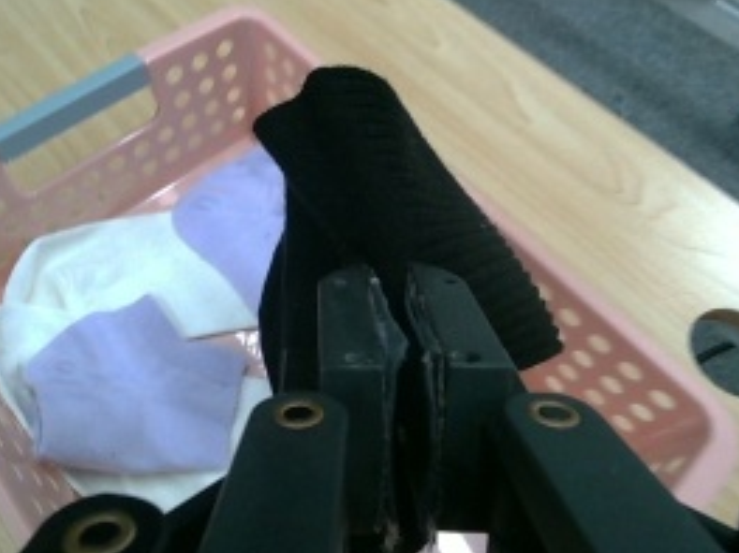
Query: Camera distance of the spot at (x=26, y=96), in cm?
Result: About 37.6 centimetres.
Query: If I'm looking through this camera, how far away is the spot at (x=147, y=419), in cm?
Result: About 26.8 centimetres.
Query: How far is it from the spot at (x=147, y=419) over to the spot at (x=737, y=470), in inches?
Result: About 10.9 inches.
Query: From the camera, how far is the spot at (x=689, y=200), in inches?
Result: About 14.6 inches.
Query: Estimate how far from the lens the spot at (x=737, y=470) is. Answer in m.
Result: About 0.298 metres.
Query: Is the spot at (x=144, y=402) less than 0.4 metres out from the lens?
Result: Yes.
